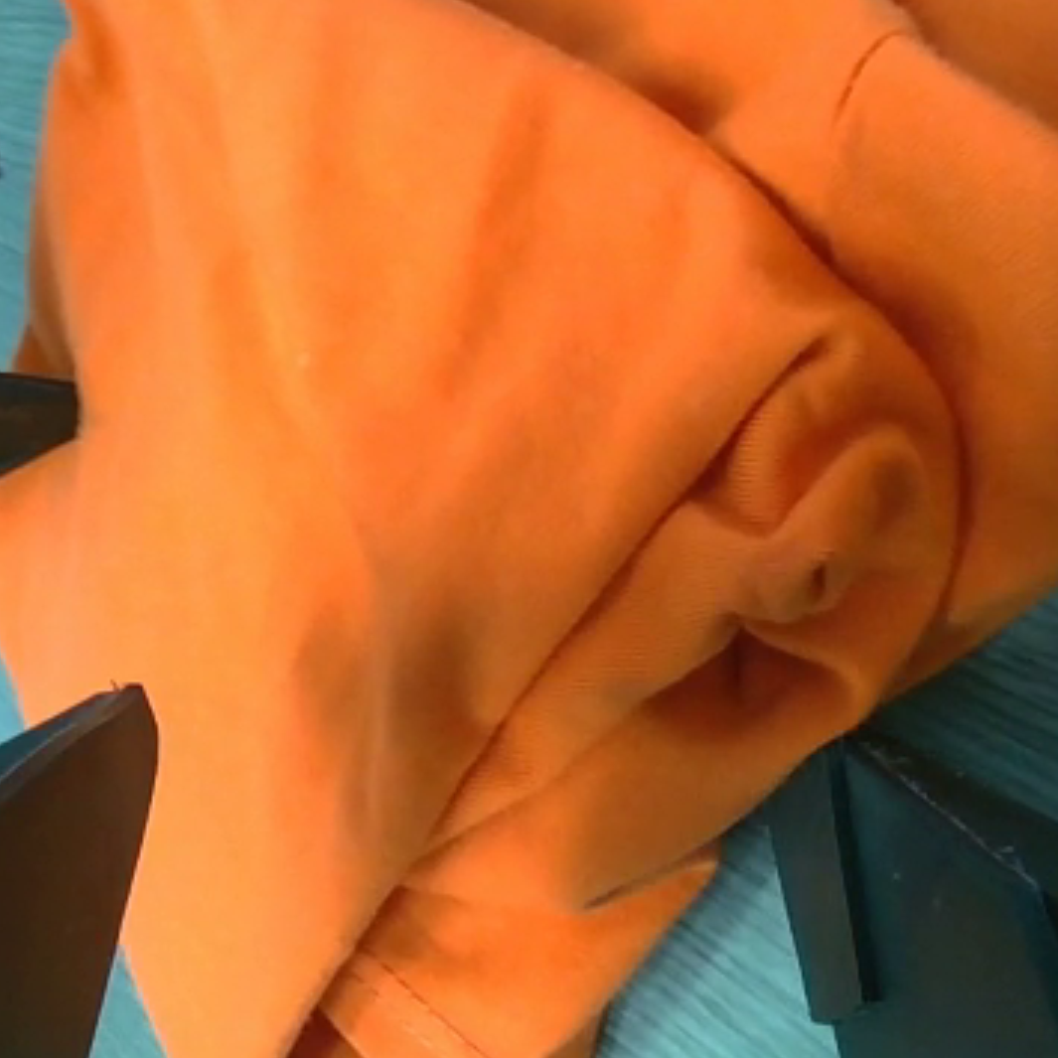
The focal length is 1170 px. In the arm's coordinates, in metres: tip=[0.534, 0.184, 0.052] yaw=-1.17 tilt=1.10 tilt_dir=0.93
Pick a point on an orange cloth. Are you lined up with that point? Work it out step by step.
Orange cloth: at (612, 305)
Spot straight below the gripper: (459, 726)
Offset right in the image ≈ 0.030 m
Offset up in the image ≈ 0.048 m
Image right, in the arm's axes = (cos(yaw), sin(yaw)) = (cos(-1.17), sin(-1.17)) = (0.390, -0.921)
Image up, in the arm's axes = (-sin(yaw), cos(yaw)) = (0.921, 0.390)
Move = offset right * image right + offset up * image up = 0.030 * (0.390, -0.921) + 0.048 * (0.921, 0.390) = (0.056, -0.009) m
New position = tip + move = (0.534, 0.184) + (0.056, -0.009) = (0.590, 0.175) m
Distance to move = sqrt(0.056^2 + (-0.009)^2) = 0.057 m
Lined up (within 0.02 m)? 0.057 >= 0.02, so no
